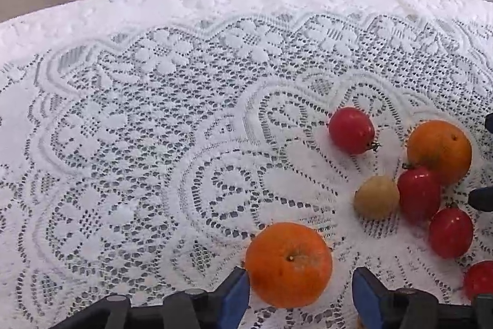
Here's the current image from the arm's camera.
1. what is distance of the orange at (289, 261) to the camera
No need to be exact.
16 centimetres
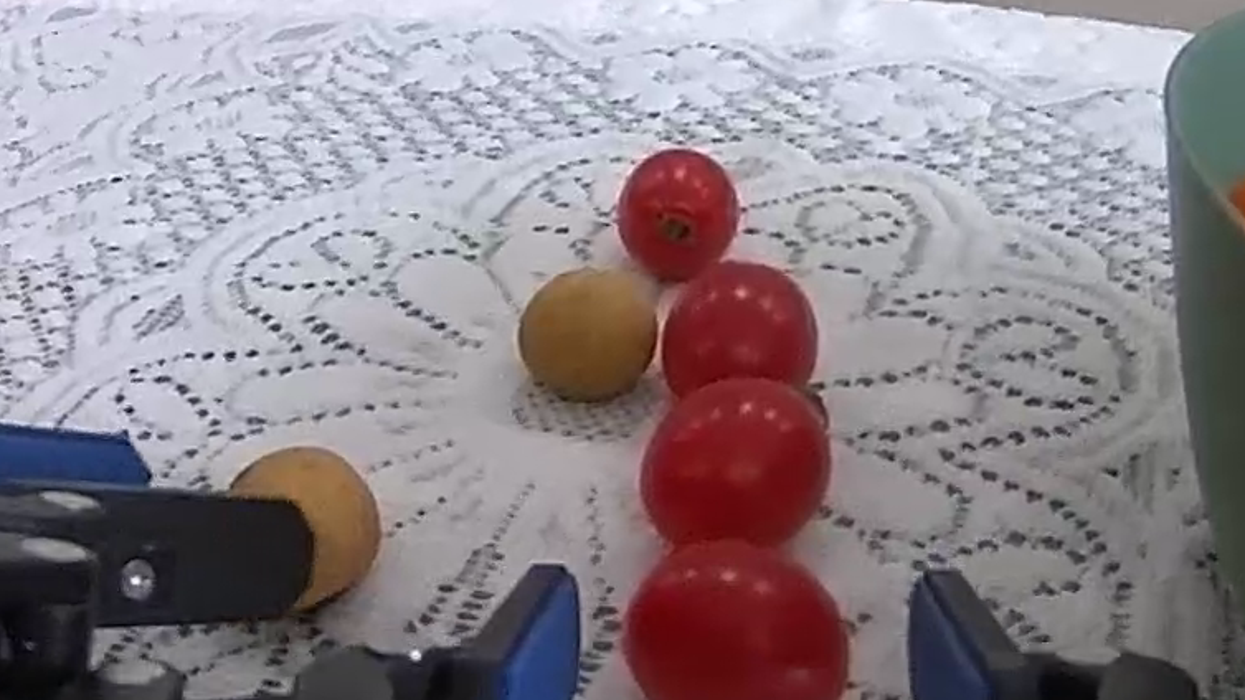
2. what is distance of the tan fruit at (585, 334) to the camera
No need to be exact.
24 centimetres
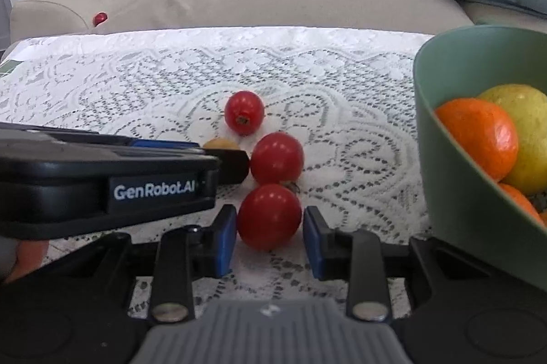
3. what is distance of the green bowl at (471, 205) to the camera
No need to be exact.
9 centimetres
